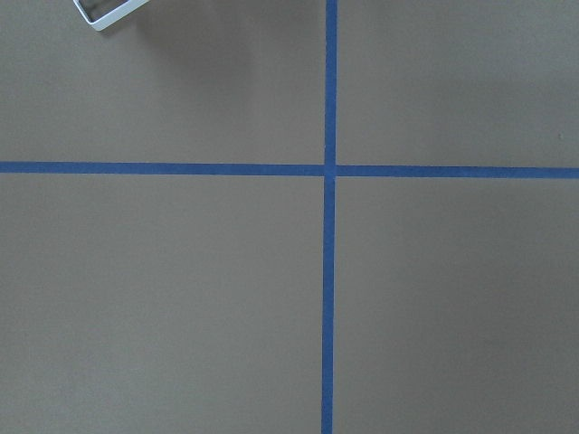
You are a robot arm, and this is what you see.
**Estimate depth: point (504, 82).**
Maybe 372 mm.

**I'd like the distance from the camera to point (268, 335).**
Roughly 374 mm.

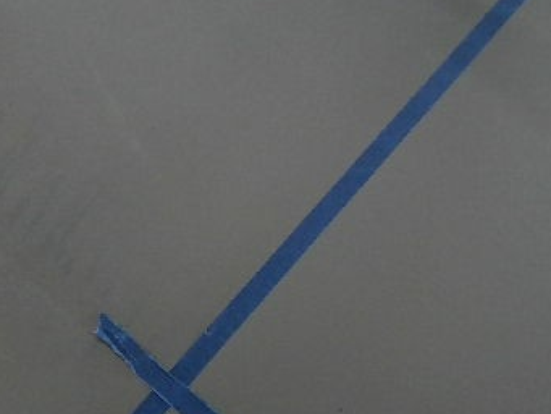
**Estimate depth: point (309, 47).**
Maybe 346 mm.

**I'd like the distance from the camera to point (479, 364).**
Roughly 319 mm.

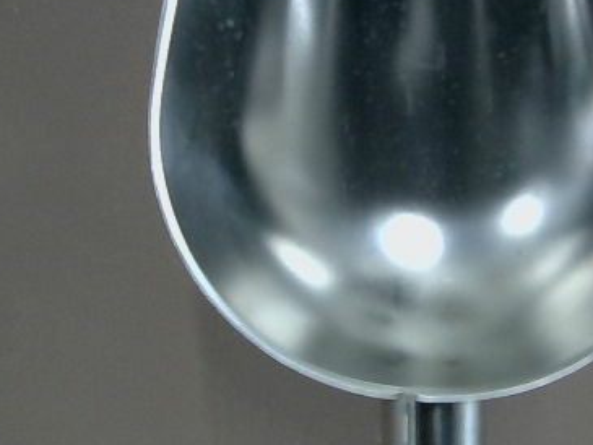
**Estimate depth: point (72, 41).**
Maybe 211 mm.

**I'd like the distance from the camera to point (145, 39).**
Roughly 211 mm.

